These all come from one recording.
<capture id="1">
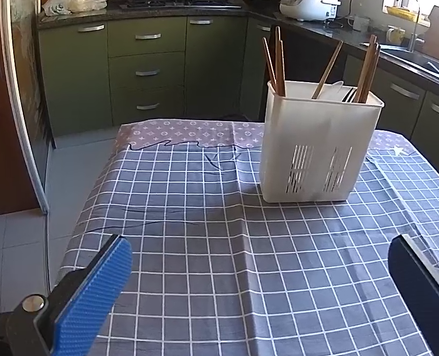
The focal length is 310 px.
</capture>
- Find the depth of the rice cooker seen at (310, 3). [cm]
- I'd estimate 141.6 centimetres.
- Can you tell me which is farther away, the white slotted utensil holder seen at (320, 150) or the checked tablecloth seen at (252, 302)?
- Looks like the white slotted utensil holder.
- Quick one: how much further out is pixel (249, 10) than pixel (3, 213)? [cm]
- Pixel (249, 10) is 43.1 centimetres farther back.
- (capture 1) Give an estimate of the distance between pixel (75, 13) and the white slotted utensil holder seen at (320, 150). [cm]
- Best guess: 176.3 centimetres.
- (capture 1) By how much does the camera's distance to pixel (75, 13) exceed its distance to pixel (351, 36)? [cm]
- About 22.9 centimetres further away.
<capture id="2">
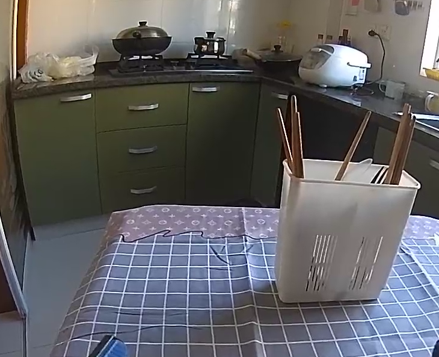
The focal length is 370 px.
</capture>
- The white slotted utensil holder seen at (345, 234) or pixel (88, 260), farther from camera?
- Looks like pixel (88, 260).
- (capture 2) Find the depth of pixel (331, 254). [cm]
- 37.8 centimetres from the camera.
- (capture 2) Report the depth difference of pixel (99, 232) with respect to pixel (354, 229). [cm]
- Roughly 154.1 centimetres.
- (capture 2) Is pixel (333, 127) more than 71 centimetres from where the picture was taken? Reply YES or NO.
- YES
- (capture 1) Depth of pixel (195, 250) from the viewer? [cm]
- Close to 35.6 centimetres.
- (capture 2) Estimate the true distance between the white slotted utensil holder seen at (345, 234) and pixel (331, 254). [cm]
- 2.9 centimetres
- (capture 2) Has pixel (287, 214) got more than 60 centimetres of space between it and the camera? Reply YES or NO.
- NO
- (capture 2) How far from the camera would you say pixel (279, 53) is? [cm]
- About 211.1 centimetres from the camera.
